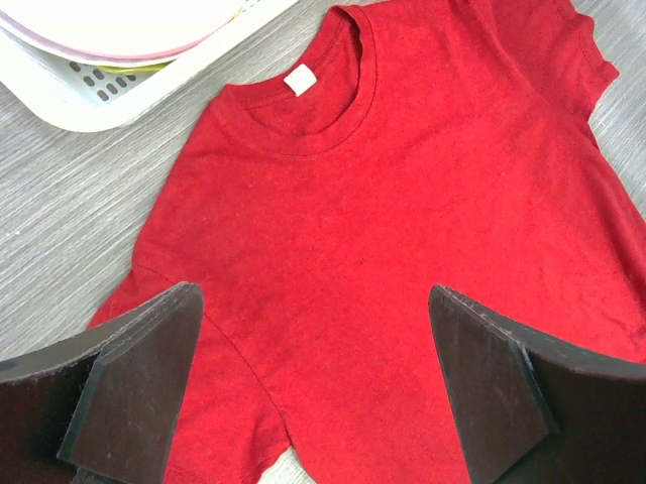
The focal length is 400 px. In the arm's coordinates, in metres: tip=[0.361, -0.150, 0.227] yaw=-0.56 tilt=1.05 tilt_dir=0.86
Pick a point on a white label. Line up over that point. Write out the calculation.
White label: pixel (301, 78)
Where the gripper would land: (259, 301)
Gap right in the image ≈ 0.034 m
Gap up in the image ≈ 0.210 m
Image right, in the arm's axes = (cos(yaw), sin(yaw)) = (cos(-0.56), sin(-0.56)) = (0.847, -0.531)
Image up, in the arm's axes = (-sin(yaw), cos(yaw)) = (0.531, 0.847)
Move = gap right × image right + gap up × image up = 0.034 × (0.847, -0.531) + 0.210 × (0.531, 0.847) = (0.140, 0.160) m
Goal = tip + move = (0.361, -0.150) + (0.140, 0.160) = (0.501, 0.010) m
Length of the move = √(0.140² + 0.160²) = 0.213 m
Lined up to begin with (within 0.02 m)? 0.213 ≥ 0.02, so no
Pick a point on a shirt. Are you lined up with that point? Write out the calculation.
Shirt: pixel (438, 160)
Where the gripper would land: (259, 301)
Gap right in the image ≈ 0.183 m
Gap up in the image ≈ 0.145 m
Image right, in the arm's axes = (cos(yaw), sin(yaw)) = (cos(-0.56), sin(-0.56)) = (0.847, -0.531)
Image up, in the arm's axes = (-sin(yaw), cos(yaw)) = (0.531, 0.847)
Move = gap right × image right + gap up × image up = 0.183 × (0.847, -0.531) + 0.145 × (0.531, 0.847) = (0.232, 0.026) m
Goal = tip + move = (0.361, -0.150) + (0.232, 0.026) = (0.593, -0.124) m
Length of the move = √(0.232² + 0.026²) = 0.233 m
Lined up (within 0.02 m)? 0.233 ≥ 0.02, so no
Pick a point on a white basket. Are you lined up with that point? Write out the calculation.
White basket: pixel (122, 100)
Where the gripper would land: (259, 301)
Gap right in the image ≈ -0.096 m
Gap up in the image ≈ 0.119 m
Image right, in the arm's axes = (cos(yaw), sin(yaw)) = (cos(-0.56), sin(-0.56)) = (0.847, -0.531)
Image up, in the arm's axes = (-sin(yaw), cos(yaw)) = (0.531, 0.847)
Move = gap right × image right + gap up × image up = -0.096 × (0.847, -0.531) + 0.119 × (0.531, 0.847) = (-0.018, 0.152) m
Goal = tip + move = (0.361, -0.150) + (-0.018, 0.152) = (0.343, 0.002) m
Length of the move = √((-0.018)² + 0.152²) = 0.153 m
Lined up (within 0.02 m)? 0.153 ≥ 0.02, so no
